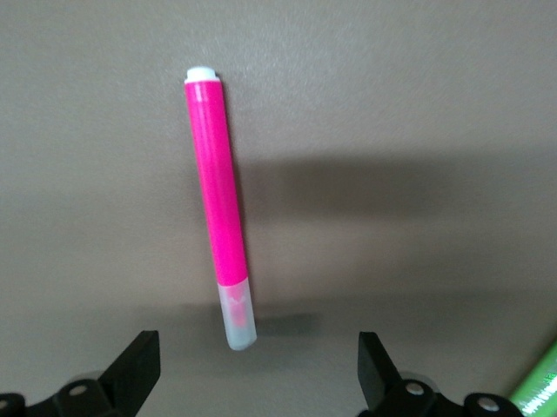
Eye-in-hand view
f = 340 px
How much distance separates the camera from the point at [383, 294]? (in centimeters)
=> 16.9 cm
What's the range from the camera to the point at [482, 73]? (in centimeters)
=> 13.9 cm
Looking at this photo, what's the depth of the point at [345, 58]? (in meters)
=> 0.143 m
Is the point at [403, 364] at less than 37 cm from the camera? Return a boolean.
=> true
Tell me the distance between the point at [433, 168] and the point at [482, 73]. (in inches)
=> 1.7 in
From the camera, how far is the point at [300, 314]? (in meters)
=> 0.177 m
